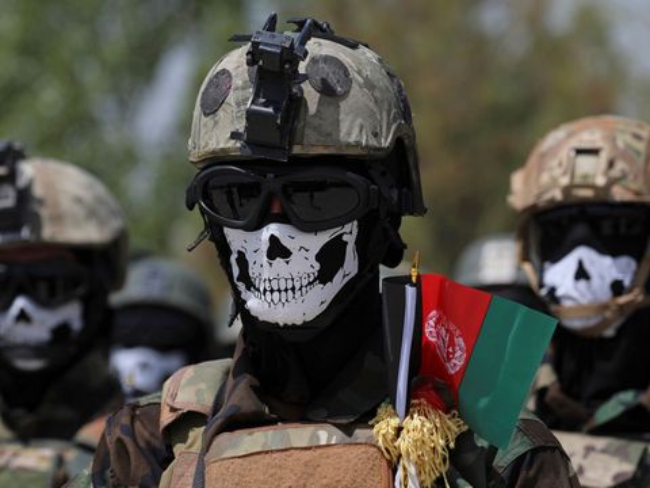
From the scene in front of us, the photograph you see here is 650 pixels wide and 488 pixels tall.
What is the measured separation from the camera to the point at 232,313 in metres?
7.17

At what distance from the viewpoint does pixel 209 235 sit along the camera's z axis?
6.98m

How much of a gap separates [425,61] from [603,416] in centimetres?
2951

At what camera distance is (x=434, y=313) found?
6621 millimetres

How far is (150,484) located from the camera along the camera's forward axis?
6.71 m

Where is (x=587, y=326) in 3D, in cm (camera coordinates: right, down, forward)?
(90, 28, 981)

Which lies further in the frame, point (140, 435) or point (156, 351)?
point (156, 351)

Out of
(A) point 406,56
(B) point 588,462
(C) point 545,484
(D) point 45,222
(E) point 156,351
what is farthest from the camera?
(A) point 406,56

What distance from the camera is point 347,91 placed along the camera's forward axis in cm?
674

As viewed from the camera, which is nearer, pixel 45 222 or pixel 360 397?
pixel 360 397

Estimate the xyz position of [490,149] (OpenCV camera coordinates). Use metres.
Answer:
(2.40, -1.36, 41.31)

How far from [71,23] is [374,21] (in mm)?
4013

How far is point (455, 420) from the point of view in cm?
652

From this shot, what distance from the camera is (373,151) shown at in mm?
6707

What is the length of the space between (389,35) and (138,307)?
22.1 m

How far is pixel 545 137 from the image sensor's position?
1054 centimetres

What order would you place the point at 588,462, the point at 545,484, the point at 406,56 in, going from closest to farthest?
the point at 545,484, the point at 588,462, the point at 406,56

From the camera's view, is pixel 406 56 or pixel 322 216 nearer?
pixel 322 216

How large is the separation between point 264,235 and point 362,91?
1.43ft

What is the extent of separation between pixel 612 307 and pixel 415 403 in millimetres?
3339

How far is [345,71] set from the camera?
6772 millimetres

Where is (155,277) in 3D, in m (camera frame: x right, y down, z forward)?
(-1.02, 0.20, 17.12)

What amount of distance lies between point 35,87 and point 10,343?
24973mm
